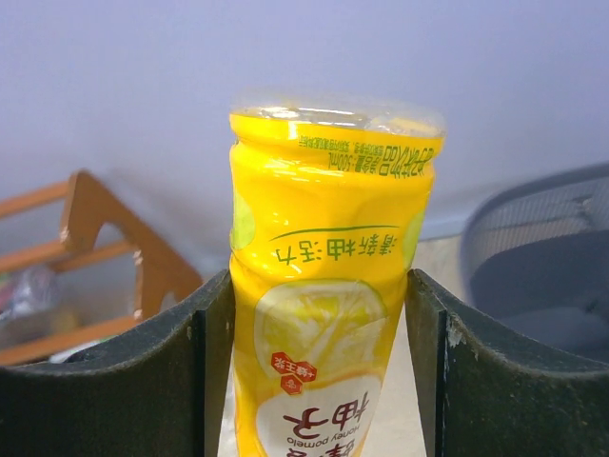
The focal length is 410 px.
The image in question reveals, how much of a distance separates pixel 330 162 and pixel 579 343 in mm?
585

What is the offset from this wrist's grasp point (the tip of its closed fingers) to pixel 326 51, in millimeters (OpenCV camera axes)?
(16, -193, 260)

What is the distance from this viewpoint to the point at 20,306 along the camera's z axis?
1.819 ft

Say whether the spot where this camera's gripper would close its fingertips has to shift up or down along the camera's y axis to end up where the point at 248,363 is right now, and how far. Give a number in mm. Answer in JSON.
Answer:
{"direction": "down", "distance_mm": 25}

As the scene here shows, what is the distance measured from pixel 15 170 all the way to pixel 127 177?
12.9 centimetres

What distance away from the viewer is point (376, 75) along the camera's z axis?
1.418 ft

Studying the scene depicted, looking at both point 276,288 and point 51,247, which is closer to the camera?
point 276,288

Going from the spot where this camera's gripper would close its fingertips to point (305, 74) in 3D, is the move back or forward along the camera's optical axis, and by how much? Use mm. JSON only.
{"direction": "forward", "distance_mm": 278}

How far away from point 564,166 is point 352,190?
0.59 metres

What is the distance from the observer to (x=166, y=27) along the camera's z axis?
383 mm

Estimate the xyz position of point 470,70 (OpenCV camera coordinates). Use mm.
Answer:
(178, -168, 430)

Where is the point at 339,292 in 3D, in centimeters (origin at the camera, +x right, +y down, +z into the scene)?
(1.0, 1.8, 11.2)

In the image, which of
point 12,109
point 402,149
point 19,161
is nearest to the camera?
point 402,149

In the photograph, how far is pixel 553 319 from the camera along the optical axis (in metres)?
0.55

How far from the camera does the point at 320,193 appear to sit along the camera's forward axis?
0.330 ft

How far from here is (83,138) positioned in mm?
484

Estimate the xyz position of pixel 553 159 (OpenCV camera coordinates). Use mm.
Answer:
(347, -96, 552)

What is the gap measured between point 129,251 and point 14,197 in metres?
0.15

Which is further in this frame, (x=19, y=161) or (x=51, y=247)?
(x=19, y=161)

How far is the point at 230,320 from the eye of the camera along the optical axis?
132mm

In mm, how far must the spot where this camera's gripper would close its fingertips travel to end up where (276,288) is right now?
38

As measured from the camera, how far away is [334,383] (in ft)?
0.41

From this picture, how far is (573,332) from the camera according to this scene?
533 mm

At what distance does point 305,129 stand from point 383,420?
21.20 inches

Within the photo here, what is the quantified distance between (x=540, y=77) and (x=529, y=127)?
0.08 meters

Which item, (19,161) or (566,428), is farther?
(19,161)

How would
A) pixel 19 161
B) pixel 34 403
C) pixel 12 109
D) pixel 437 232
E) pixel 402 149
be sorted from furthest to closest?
pixel 437 232 > pixel 19 161 > pixel 12 109 > pixel 402 149 > pixel 34 403
